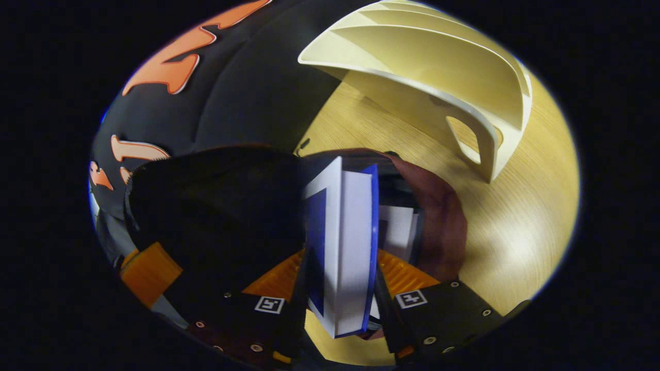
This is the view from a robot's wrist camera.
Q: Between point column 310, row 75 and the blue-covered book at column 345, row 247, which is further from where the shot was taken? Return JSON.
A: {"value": "point column 310, row 75"}
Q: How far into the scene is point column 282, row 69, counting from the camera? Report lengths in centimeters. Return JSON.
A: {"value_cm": 25.6}
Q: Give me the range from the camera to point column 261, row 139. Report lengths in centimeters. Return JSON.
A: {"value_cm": 39.5}
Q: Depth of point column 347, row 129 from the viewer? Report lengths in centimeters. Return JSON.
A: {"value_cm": 32.9}
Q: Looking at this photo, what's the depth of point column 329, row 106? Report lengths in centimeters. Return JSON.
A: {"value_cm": 39.0}
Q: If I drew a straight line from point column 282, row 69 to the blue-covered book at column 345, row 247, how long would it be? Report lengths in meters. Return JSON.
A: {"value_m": 0.394}
